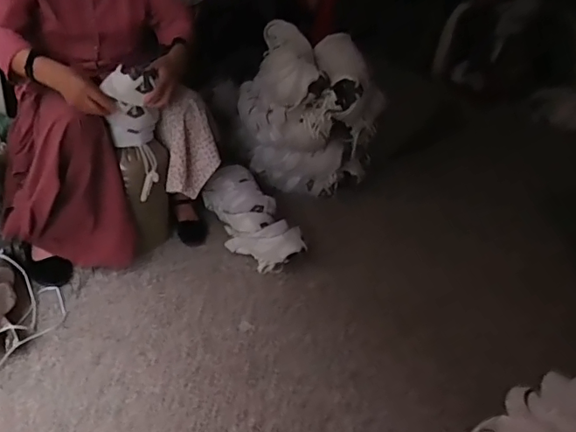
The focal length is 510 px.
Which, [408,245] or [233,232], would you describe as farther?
[408,245]

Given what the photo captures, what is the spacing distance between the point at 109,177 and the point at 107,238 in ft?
0.548

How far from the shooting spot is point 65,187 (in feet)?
4.061

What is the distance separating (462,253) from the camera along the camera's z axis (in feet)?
6.001

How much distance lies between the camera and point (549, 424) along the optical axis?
2.586ft

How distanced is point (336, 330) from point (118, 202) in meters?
0.644

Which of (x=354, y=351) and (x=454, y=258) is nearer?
(x=354, y=351)

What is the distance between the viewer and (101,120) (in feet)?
4.010

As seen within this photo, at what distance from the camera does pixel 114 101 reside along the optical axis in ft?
4.003

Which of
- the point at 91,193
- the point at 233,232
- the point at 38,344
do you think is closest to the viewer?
the point at 38,344

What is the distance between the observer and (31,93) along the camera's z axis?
4.224 feet

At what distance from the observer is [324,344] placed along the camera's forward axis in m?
1.230

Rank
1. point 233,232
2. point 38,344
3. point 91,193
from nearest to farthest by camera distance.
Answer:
point 38,344 → point 91,193 → point 233,232

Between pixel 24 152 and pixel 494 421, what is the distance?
120.5 centimetres

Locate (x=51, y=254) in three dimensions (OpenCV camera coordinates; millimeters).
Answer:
(-622, 102, 1310)

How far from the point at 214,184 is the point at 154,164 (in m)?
0.270

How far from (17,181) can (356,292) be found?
1.236 meters

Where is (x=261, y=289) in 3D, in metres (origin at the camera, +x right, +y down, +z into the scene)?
(-0.070, 0.194, 1.346)

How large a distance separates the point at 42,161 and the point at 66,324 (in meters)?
0.392

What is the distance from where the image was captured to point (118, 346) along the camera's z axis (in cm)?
115.0

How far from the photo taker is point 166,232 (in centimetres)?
143.6

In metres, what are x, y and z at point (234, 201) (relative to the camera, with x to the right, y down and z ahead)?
(-0.158, -0.042, 1.506)
